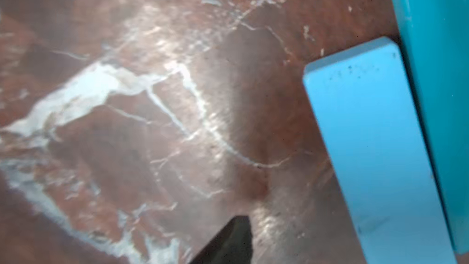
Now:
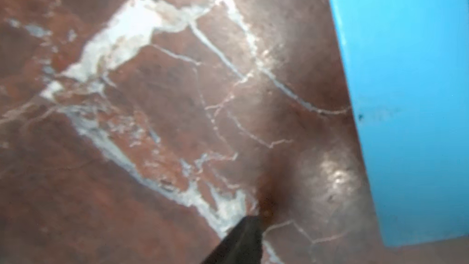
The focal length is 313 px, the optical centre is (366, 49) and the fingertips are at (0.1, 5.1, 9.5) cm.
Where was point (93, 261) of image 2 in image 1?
out of view
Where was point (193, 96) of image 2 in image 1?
[140, 151]
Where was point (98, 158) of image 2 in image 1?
[27, 212]
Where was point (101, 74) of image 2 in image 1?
[47, 130]
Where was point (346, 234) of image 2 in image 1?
out of view
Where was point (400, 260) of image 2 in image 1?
out of view
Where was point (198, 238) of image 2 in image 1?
out of view
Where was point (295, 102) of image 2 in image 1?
[235, 157]
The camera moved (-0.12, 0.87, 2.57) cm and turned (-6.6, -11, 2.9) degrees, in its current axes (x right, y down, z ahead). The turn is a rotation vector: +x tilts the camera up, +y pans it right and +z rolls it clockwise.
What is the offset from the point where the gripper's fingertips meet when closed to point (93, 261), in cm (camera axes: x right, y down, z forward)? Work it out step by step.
In image 1: out of view, so can't triangulate
Estimated depth: about 10.7 cm
Right of the camera: about -9.3 cm
Down from the camera: about 6.8 cm
From the fingertips = (right, down, depth) - fingertips = (-9.3, 6.8, 10.7) - (0.1, 5.1, 9.5) = (-9.4, 1.7, 1.2) cm
Between the fingers? no
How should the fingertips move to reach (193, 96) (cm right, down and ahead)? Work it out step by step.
In image 1: (140, 151)
Lens distortion: small
Corrected for the turn = (140, 151) rotated by (6.6, 11, -2.9) degrees = (230, 112)
Parallax in x = 230 - 193 = 37 px
Pixels from centre = 230 - 366 = -136 px
Depth = (focal length * move right - pixels from centre * move ahead) / parallax = (313 * (-0.12) - (-136) * 2.57) / 37 = (-37.56 - (-349.52)) / 37 = 311.96 / 37 = 8.4 cm
Right of the camera = (x - centre x) * depth / focal length = (193 - 366) * 8.4 / 313 = -4.6 cm
Down from the camera = (y - centre y) * depth / focal length = (96 - 49) * 8.4 / 313 = 1.3 cm
From the fingertips = (right, down, depth) - fingertips = (-4.6, 1.3, 8.4) - (0.1, 5.1, 9.5) = (-4.7, -3.8, -1.1) cm
Between the fingers? no
